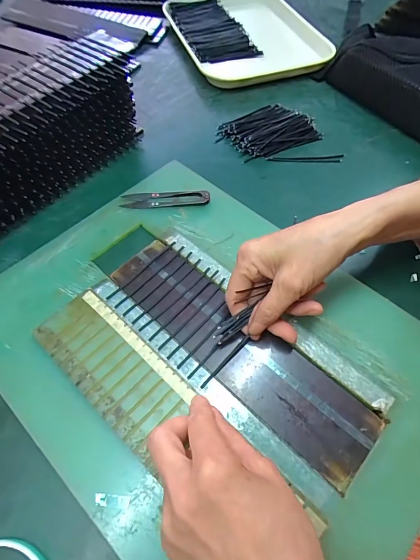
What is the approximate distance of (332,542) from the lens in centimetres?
22.9

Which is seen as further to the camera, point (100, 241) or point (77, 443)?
point (100, 241)

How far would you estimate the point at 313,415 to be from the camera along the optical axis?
273 mm

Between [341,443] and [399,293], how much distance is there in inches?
6.34

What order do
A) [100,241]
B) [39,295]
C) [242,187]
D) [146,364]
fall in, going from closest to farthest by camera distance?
[146,364], [39,295], [100,241], [242,187]

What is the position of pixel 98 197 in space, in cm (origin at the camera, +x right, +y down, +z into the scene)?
(-13.0, -9.7, 39.9)

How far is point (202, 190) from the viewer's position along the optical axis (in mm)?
389

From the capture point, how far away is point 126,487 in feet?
0.807

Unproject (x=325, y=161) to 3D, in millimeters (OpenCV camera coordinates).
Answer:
(149, -153, 441)

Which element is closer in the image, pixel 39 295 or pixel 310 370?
pixel 310 370

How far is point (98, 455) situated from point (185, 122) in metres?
0.416

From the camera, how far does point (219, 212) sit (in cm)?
38.7

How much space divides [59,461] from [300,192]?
14.41 inches

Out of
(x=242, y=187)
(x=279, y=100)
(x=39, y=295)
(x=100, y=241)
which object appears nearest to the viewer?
(x=39, y=295)

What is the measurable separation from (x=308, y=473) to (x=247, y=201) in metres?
0.277

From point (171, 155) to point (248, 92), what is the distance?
186 mm

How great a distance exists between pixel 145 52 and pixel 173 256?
0.407m

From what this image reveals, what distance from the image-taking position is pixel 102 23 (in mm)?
564

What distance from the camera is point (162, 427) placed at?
221 mm

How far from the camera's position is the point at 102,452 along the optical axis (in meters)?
0.260

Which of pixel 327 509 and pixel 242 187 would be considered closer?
pixel 327 509

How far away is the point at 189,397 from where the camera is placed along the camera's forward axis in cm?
27.2

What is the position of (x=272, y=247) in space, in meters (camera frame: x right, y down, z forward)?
(0.049, -0.026, 0.270)
